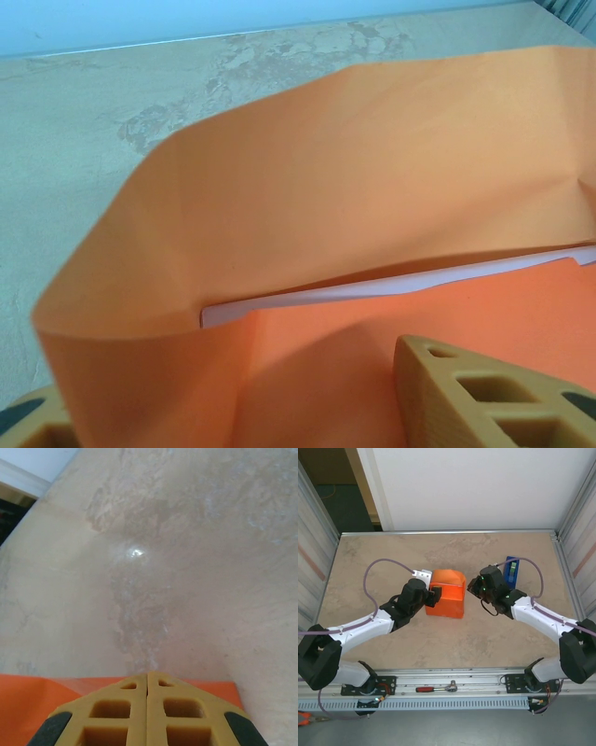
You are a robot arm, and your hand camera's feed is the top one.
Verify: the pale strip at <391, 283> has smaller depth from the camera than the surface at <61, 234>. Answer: yes
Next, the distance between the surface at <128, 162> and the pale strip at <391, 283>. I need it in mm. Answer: roughly 283 mm
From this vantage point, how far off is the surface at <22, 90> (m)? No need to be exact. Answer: 0.36 m, roughly.
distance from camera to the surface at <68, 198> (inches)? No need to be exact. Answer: Depth: 12 in.
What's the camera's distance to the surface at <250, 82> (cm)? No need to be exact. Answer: About 40 cm from the camera.
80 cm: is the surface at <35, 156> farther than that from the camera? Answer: no
